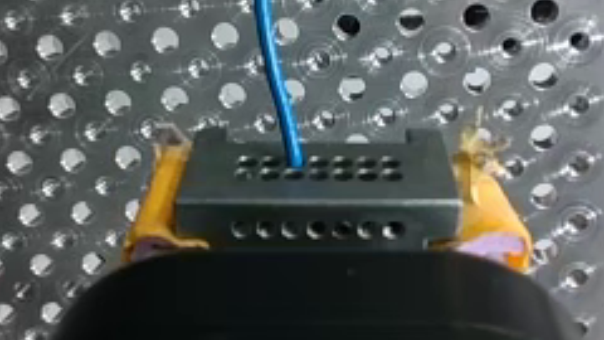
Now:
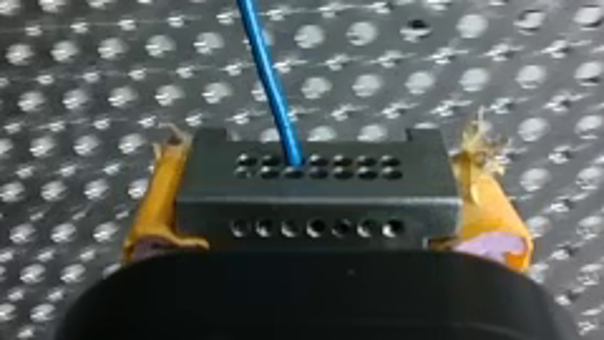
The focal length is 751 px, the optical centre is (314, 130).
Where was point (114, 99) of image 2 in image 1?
[15, 163]
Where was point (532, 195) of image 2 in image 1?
hidden
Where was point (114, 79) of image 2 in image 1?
[14, 141]
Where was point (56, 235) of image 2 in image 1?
out of view
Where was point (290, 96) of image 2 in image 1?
hidden
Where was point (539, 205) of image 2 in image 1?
hidden
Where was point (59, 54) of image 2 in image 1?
out of view
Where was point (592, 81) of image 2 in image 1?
[548, 145]
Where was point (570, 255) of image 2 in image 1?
hidden
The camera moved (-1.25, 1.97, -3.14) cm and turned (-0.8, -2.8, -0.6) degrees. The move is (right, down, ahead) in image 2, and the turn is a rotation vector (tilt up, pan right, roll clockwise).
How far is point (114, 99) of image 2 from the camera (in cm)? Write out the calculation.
Match in image 1: (15, 163)
Lens distortion: small
Without the rotation = (15, 163) rotated by (0.8, 2.8, 0.6) degrees = (57, 149)
Shift in x = 57 - 114 = -57 px
Pixels from centre = 57 - 314 = -257 px
Depth = (focal length × move right - pixels from centre × move ahead) / shift = (751 × (-1.25) - (-257) × (-3.14)) / (-57) = (-938.75 - 806.98) / (-57) = -1745.73 / (-57) = 30.6 cm
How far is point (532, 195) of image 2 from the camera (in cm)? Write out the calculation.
Match in image 1: hidden, so can't triangulate
Estimated depth ≈ 29.0 cm
